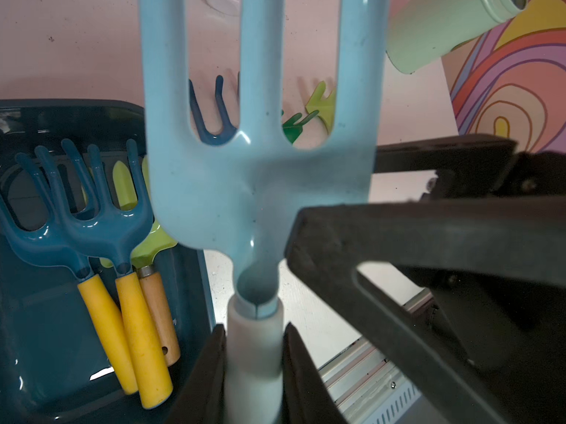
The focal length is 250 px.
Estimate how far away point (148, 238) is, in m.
0.24
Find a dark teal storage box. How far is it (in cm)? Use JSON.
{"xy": [11, 357], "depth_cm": 19.5}
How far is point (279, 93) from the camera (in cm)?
6.9
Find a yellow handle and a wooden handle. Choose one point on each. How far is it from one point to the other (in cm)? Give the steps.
Yellow handle: at (104, 312), depth ≈ 21.1 cm
Wooden handle: at (151, 283), depth ≈ 22.7 cm
Offset in the image plane ≈ 3.8 cm
Depth offset = 22.7 − 21.1 = 1.6 cm
Straight-line distance = √(offset in the image plane² + depth offset²) = √(3.8² + 1.6²) = 4.1 cm
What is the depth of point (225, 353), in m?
0.08
